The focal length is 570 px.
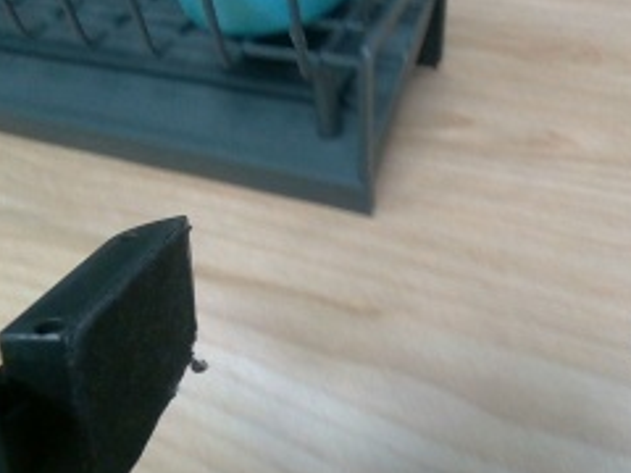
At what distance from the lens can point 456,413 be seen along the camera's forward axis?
14.2cm

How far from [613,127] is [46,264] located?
8.10 inches

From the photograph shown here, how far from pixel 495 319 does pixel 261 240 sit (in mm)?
78

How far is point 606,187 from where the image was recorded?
0.18 m

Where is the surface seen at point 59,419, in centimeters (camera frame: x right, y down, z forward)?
(-2.8, 2.0, 6.5)

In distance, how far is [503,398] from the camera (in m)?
0.14

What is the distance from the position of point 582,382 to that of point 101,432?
0.12 meters

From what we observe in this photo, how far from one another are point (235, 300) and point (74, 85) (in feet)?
0.39

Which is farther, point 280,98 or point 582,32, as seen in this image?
point 582,32

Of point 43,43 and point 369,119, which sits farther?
point 43,43

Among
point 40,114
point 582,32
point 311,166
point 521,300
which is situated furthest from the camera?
point 582,32

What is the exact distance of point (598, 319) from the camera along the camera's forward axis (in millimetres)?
154

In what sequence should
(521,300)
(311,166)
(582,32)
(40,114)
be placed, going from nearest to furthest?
(521,300) → (311,166) → (40,114) → (582,32)

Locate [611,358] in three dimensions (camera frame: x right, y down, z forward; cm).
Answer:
(7.9, 3.2, 14.6)

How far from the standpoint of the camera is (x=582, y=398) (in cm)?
14.0

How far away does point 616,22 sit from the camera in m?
0.25

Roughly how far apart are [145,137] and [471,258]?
0.12m

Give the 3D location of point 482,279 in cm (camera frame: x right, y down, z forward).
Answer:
(5.0, 1.3, 16.7)

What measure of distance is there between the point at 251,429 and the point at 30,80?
6.83 inches

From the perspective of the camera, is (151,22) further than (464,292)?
Yes

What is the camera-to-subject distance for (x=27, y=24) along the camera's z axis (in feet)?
0.81

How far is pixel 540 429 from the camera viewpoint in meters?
0.14

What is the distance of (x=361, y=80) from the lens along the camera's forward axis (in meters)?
0.16
